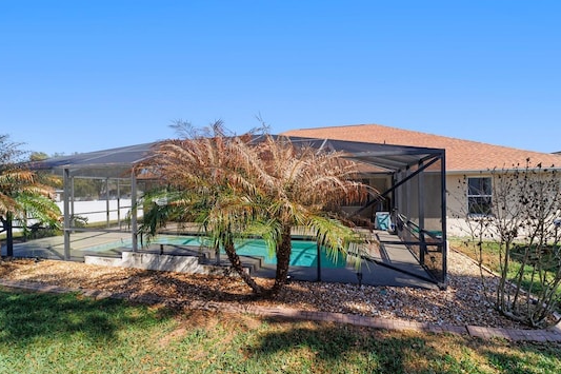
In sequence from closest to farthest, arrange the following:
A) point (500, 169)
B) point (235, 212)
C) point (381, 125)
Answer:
point (235, 212) < point (500, 169) < point (381, 125)

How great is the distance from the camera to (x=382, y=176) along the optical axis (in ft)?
48.0

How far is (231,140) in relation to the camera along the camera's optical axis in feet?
16.2

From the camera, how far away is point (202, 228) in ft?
14.4

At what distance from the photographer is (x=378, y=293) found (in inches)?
220

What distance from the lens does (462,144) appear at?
16393 mm

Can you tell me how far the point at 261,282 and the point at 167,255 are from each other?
2814 millimetres

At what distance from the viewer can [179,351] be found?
3699 mm

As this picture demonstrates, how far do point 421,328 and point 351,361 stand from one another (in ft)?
4.62

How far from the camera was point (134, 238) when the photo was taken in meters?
7.88

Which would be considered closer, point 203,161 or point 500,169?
point 203,161

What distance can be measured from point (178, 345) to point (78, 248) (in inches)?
330

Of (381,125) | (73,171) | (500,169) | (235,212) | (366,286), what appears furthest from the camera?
(381,125)

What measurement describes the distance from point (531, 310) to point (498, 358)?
1932 mm

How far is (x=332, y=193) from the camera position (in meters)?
4.60

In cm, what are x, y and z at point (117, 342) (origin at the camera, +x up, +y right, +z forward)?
(-209, -218, 396)

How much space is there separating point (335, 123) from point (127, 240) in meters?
19.7

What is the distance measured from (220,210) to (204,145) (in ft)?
4.35

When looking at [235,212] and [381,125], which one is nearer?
[235,212]

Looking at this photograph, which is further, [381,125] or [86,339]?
[381,125]

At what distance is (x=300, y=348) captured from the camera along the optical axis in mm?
3609

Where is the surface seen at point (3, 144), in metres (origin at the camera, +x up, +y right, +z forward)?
(1.14, -7.52, 8.25)

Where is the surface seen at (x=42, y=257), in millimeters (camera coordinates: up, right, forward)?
(-2121, -7115, 8992)
